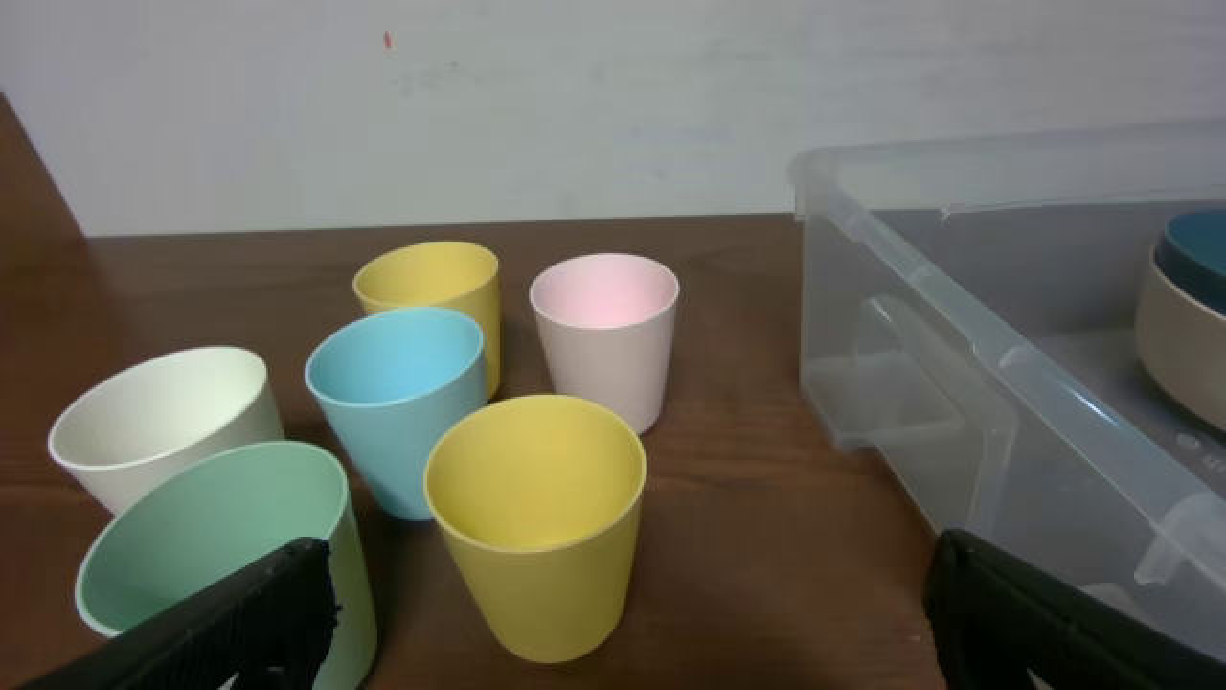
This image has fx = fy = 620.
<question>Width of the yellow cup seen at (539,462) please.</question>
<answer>Close to 6.7 cm.</answer>
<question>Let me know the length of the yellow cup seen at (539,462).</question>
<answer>It's 9.7 cm long.</answer>
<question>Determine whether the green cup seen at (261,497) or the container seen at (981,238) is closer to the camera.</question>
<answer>The green cup is closer to the camera.</answer>
